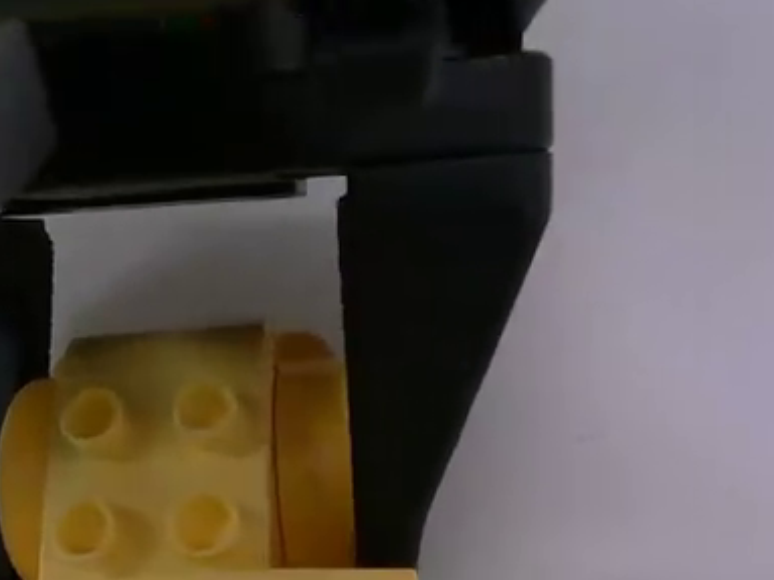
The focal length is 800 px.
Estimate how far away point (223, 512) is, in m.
0.104
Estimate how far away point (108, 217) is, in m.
0.178
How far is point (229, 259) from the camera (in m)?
0.170
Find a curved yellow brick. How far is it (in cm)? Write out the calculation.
Location: (27, 423)
Edge pixels: (12, 565), (30, 382)
Apparent size = sqrt((30 - 12)^2 + (565 - 382)^2) = 184 px
True size ≈ 2.7 cm
Distance = focal length * true size / apparent size = 800 * 2.7 / 184 = 11.7 cm
